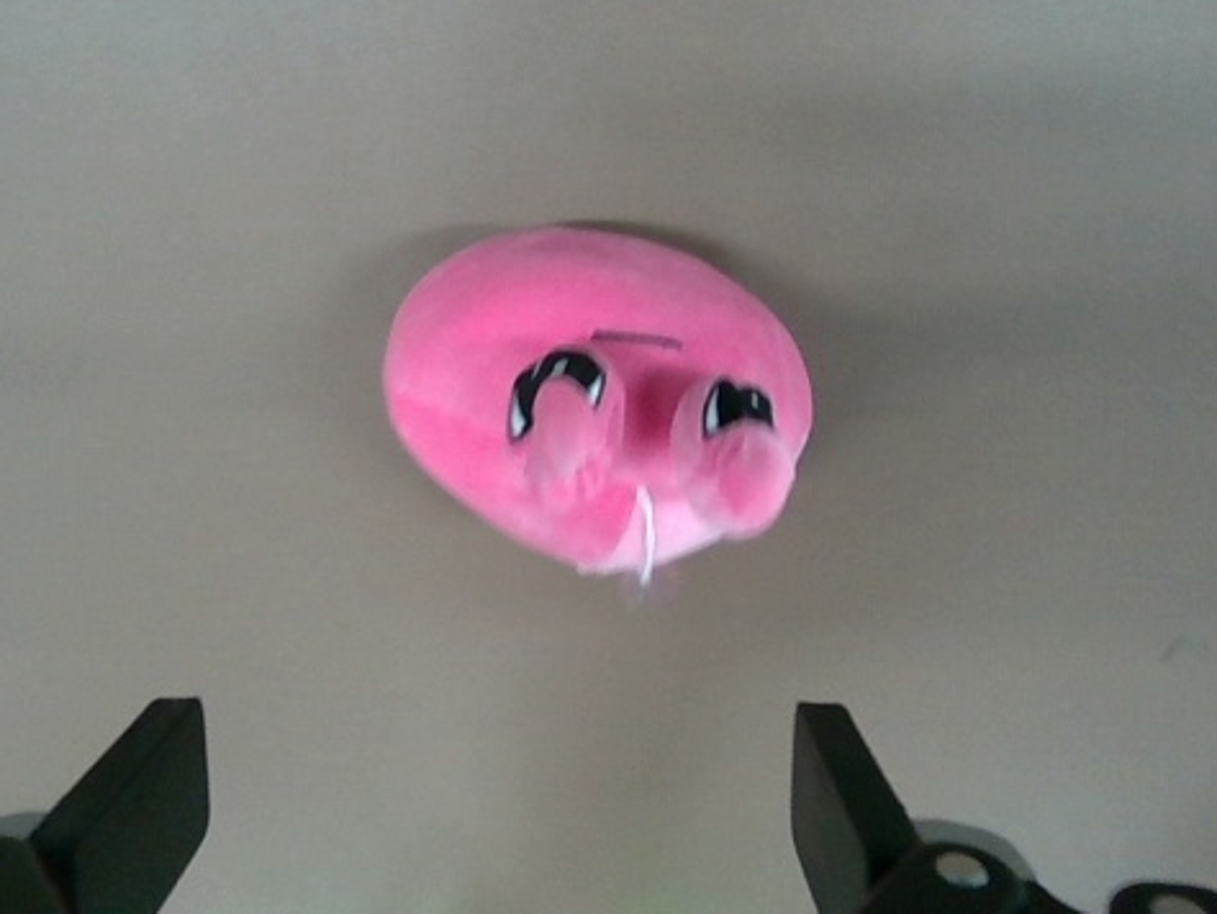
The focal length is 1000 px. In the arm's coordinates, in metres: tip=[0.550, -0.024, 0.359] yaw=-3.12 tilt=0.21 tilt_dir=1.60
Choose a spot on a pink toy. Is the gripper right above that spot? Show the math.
Pink toy: at (591, 386)
Going straight down, the gripper lands at: (529, 409)
Gap right in the picture ~ 0.021 m
Gap up in the picture ~ 0.008 m
Picture right, in the arm's axes = (cos(yaw), sin(yaw)) = (cos(-3.12), sin(-3.12)) = (-1.000, -0.022)
Picture up, in the arm's axes = (-sin(yaw), cos(yaw)) = (0.022, -1.000)
Move = gap right * picture right + gap up * picture up = 0.021 * (-1.000, -0.022) + 0.008 * (0.022, -1.000) = (-0.021, -0.008) m
Goal = tip + move = (0.550, -0.024) + (-0.021, -0.008) = (0.529, -0.032) m
Distance to move = sqrt((-0.021)**2 + (-0.008)**2) = 0.022 m
Lined up (within 0.02 m)? 0.022 >= 0.02, so no
